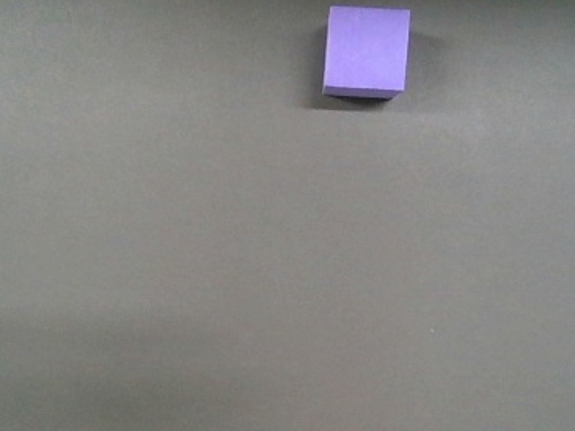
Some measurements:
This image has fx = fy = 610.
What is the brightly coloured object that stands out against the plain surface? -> It is a purple block with a square face.
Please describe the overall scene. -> The photo shows a plain grey surface viewed from above. A single purple block rests near the top edge, slightly right of centre, with soft shadows around it. The rest of the surface is essentially empty.
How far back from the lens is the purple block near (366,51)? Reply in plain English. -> Close to 47.4 cm.
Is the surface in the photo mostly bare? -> Yes, it is mostly bare.
